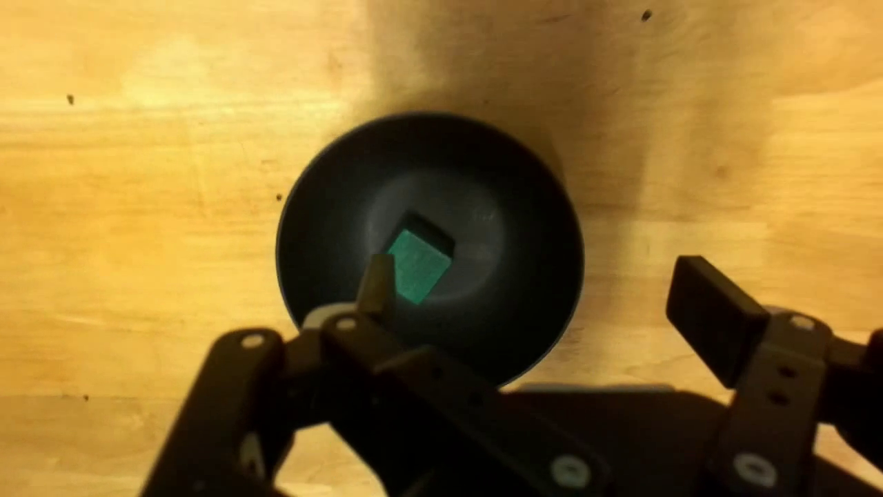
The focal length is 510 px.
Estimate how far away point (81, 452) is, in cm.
41.5
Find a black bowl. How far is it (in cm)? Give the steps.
Position in the image: (424, 177)
Opposite edges: (290, 195), (581, 280)
Size in pixels = √((581 - 290)² + (280 - 195)²) = 303 px
True size ≈ 17.3 cm
Distance from the camera = focal length × true size / size in pixels = 510 × 17.3 / 303 = 29.1 cm
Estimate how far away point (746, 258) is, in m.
0.325
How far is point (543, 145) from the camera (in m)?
0.315
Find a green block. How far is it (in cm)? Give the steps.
Position in the image: (421, 261)
Opposite edges: (387, 250), (436, 283)
Size in pixels = √((436 - 387)² + (283 - 250)²) = 59 px
True size ≈ 3.7 cm
Distance from the camera = focal length × true size / size in pixels = 510 × 3.7 / 59 = 32.0 cm
